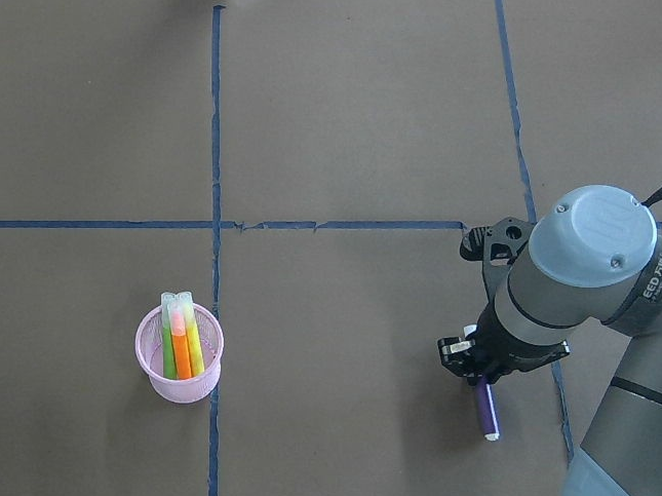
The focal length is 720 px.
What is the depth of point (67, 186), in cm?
91.7
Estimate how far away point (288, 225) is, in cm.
89.8
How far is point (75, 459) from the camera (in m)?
0.794
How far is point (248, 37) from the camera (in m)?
1.004
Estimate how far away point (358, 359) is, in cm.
83.8
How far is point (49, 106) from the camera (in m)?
0.956
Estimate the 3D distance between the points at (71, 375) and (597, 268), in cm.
55.6
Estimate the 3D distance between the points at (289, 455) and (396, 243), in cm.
29.7
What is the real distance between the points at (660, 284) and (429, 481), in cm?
35.4
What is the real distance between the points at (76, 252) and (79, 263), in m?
0.017
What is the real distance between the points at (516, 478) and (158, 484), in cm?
39.4
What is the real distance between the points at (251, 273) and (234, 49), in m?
0.335
